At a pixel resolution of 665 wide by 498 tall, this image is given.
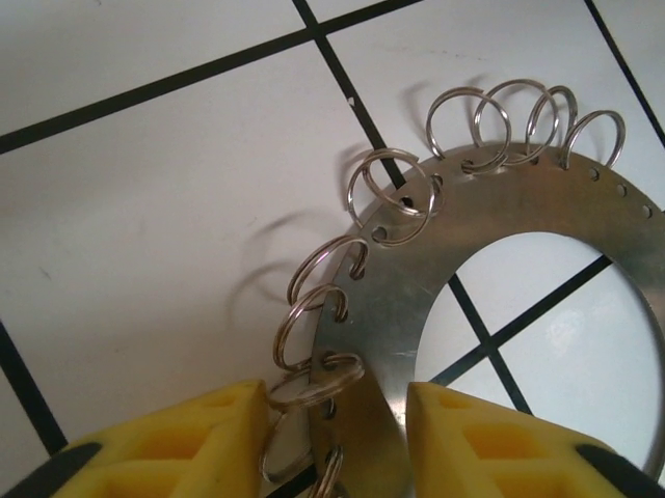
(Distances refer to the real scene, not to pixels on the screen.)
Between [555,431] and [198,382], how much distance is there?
0.073m

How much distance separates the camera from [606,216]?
0.424ft

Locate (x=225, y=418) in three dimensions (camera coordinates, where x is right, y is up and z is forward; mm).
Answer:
(-19, -30, 73)

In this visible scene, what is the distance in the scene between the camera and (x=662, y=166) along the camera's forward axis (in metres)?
0.141

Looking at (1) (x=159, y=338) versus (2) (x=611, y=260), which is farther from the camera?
(2) (x=611, y=260)

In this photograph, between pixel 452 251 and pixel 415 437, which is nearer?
pixel 415 437

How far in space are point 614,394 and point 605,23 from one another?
0.126 m

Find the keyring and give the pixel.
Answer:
(430, 199)

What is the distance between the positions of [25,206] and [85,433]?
0.168 ft

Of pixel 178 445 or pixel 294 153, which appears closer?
pixel 178 445

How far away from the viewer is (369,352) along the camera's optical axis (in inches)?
4.05

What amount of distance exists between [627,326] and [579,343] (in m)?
0.020

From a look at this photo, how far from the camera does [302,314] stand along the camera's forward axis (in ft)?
0.334

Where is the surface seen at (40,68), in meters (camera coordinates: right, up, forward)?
(-0.067, 0.042, 0.094)

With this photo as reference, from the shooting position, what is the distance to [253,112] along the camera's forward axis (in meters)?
0.106

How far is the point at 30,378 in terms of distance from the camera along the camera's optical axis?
0.281 feet

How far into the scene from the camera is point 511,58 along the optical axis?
130mm

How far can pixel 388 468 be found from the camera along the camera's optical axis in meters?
0.099
